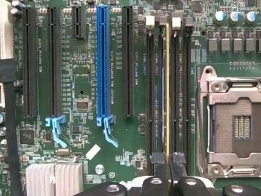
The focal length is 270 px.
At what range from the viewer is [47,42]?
226 millimetres

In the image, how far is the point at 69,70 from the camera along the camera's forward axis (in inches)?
9.00

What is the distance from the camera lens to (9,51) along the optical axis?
0.223 m

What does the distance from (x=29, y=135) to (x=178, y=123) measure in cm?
12.7

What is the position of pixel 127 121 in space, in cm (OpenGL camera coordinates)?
(-0.3, -2.0, -22.8)

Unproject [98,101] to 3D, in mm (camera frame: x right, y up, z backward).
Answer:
(-26, -2, -222)

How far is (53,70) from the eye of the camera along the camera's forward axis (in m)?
0.224

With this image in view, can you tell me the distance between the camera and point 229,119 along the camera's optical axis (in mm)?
219

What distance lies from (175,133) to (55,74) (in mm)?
111

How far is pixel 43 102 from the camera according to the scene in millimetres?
233

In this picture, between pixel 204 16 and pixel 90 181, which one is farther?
pixel 90 181

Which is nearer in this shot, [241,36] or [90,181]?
[241,36]

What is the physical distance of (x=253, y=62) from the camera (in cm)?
21.6

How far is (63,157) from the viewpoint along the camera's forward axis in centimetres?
23.6

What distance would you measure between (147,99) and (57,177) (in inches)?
3.90

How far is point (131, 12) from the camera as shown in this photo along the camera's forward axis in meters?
0.212

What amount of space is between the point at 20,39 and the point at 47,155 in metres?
0.102

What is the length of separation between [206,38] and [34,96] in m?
0.153

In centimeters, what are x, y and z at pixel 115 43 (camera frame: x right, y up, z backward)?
(-1.2, 4.7, -22.3)
